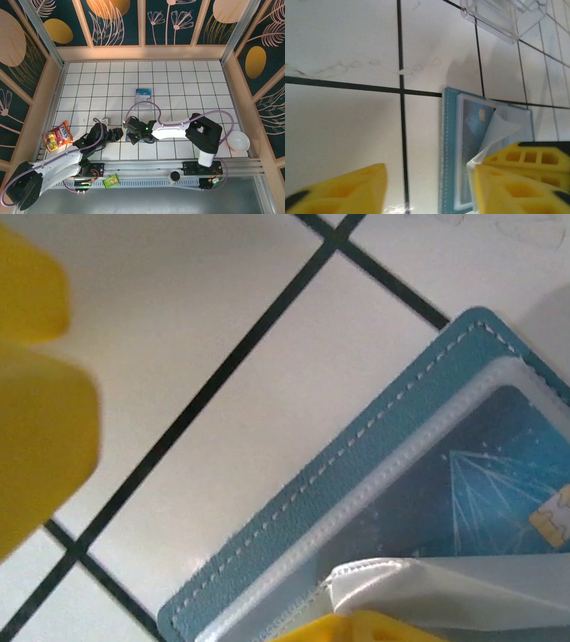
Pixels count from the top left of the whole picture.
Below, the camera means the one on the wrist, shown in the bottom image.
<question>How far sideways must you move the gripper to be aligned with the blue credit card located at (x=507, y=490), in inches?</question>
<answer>1.3 in right.</answer>
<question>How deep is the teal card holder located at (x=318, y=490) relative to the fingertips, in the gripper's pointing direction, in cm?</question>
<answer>Roughly 2.4 cm ahead of the tips.</answer>
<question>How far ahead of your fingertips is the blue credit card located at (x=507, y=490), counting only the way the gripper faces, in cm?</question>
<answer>I'd say 1.5 cm.</answer>
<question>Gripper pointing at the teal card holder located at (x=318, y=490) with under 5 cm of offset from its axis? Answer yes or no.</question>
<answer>yes</answer>
